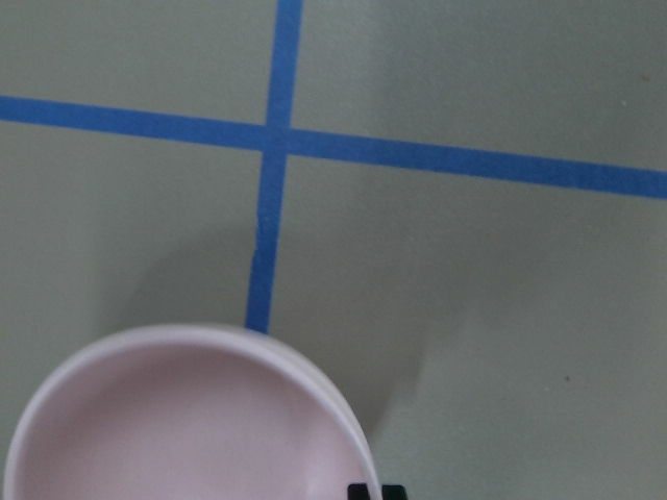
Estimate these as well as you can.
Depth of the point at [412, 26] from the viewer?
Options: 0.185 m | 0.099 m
0.185 m
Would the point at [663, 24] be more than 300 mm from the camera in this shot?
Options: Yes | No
No
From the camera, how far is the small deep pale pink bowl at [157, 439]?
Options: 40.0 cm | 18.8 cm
18.8 cm
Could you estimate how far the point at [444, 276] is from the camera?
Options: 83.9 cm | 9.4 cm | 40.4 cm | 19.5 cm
19.5 cm
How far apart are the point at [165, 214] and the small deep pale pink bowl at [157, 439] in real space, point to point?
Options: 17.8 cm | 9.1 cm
9.1 cm
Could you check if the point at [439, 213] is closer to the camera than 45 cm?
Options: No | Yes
Yes
